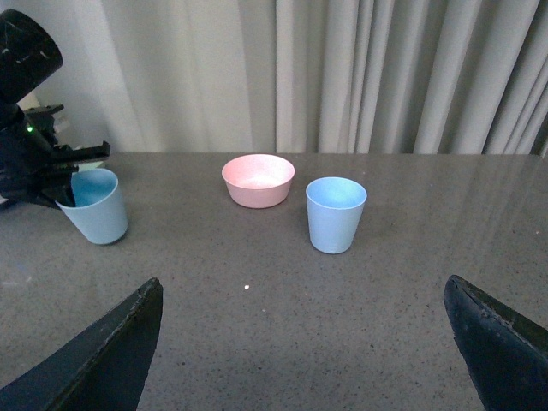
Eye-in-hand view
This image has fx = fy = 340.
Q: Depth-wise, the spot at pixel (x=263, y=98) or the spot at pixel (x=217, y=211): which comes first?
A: the spot at pixel (x=217, y=211)
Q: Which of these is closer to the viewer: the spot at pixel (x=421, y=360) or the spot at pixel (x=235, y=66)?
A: the spot at pixel (x=421, y=360)
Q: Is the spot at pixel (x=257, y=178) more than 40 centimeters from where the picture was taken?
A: yep
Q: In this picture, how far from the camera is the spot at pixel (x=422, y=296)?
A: 40.1 centimeters
